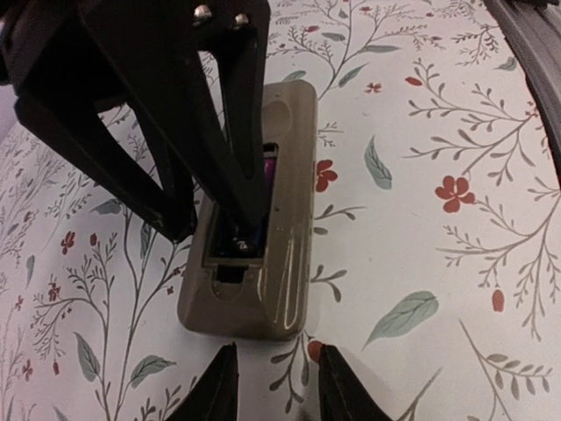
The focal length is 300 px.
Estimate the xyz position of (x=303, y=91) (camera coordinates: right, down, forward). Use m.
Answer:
(0.013, -0.058, 0.144)

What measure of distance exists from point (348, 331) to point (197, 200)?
9.7 cm

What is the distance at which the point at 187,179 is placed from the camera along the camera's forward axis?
114 mm

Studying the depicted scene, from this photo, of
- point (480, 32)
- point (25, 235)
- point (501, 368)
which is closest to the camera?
point (501, 368)

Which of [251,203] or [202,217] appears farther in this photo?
[202,217]

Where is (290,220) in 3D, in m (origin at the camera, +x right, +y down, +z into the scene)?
(0.005, 0.005, 0.108)

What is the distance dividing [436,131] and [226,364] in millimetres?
137

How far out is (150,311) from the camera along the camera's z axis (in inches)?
4.92

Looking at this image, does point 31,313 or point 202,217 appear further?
point 31,313

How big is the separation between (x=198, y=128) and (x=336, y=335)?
0.272 ft

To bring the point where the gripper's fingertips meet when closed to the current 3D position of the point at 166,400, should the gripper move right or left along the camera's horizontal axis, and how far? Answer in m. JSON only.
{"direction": "left", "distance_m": 0.047}

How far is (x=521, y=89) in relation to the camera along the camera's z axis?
131mm

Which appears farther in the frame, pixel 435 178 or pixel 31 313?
pixel 31 313

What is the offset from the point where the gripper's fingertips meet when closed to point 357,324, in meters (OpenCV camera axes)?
(0.028, -0.009, 0.006)

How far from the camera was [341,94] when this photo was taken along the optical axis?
16.4 cm

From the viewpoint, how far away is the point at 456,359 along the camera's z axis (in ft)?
0.270

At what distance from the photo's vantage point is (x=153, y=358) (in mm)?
112

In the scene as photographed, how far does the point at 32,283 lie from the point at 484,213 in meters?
0.273

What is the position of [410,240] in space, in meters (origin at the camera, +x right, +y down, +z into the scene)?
(0.052, 0.014, 0.110)

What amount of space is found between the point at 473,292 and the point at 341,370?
0.059m

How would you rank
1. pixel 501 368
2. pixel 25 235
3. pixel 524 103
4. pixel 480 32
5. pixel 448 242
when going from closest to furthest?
pixel 501 368 → pixel 448 242 → pixel 524 103 → pixel 480 32 → pixel 25 235

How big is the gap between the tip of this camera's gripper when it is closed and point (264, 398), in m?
0.019

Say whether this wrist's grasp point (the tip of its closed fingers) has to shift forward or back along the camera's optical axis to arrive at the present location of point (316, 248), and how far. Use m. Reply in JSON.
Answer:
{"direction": "forward", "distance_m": 0.026}

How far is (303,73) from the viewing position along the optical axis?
185 millimetres

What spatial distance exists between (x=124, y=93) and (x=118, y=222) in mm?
93

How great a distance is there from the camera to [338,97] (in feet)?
0.534

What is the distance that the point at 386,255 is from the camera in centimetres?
11.0
